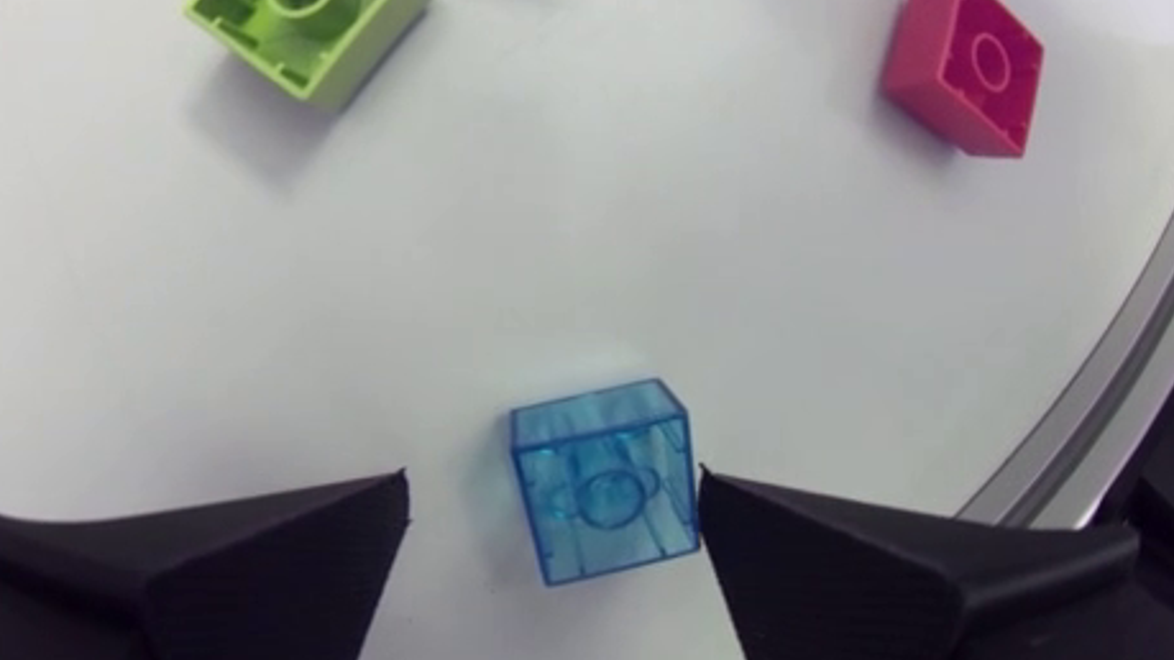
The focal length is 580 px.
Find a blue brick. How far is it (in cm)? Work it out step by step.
Location: (602, 487)
Edges: (519, 501), (691, 460)
Size in pixels = sqrt((691 - 519)^2 + (501 - 460)^2) = 177 px
Physical size ≈ 3.3 cm
Distance = focal length * physical size / size in pixels = 580 * 3.3 / 177 = 10.8 cm
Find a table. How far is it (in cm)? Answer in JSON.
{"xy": [783, 251], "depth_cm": 11.6}
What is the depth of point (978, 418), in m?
0.13
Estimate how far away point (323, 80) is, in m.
0.08
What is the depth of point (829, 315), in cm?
12.1
